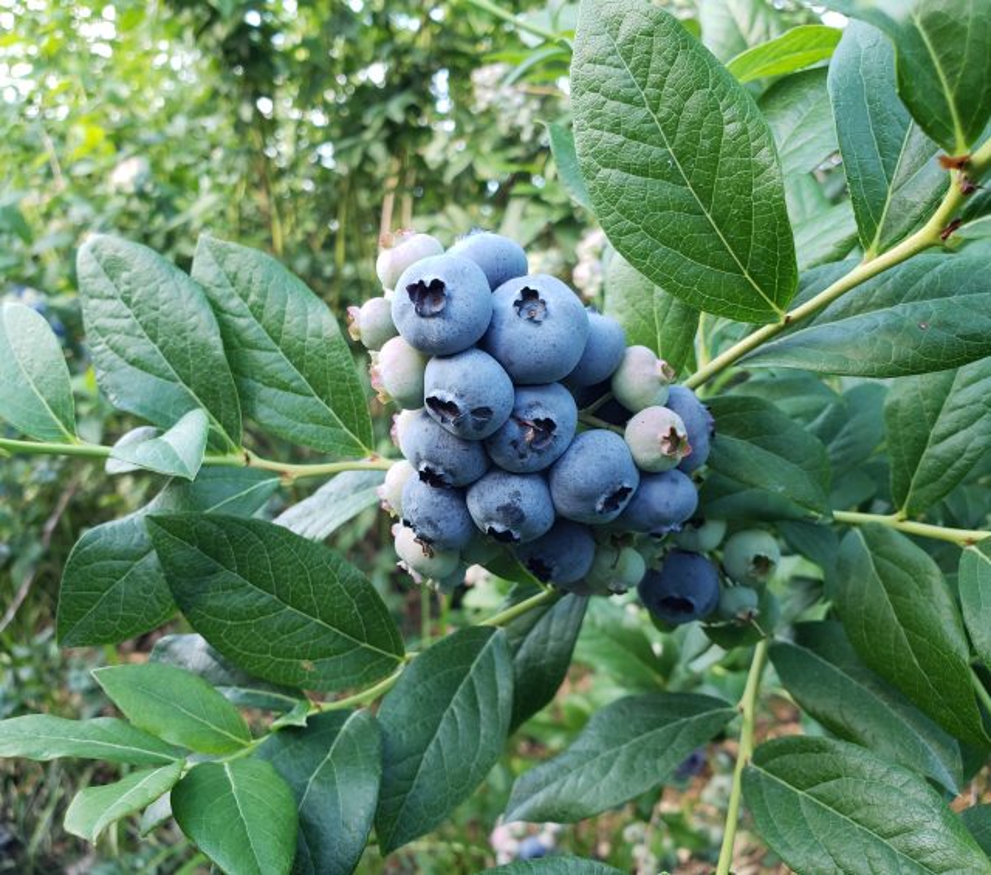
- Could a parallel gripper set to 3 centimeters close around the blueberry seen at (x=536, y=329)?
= yes
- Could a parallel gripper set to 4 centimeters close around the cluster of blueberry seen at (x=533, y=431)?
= no
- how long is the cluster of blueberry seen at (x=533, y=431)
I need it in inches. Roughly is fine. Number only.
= 3
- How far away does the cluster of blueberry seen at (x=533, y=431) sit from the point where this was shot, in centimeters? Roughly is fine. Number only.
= 21
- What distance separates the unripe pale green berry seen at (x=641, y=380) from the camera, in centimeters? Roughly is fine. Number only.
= 22
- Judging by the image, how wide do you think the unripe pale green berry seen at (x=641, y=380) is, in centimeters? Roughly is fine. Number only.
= 1
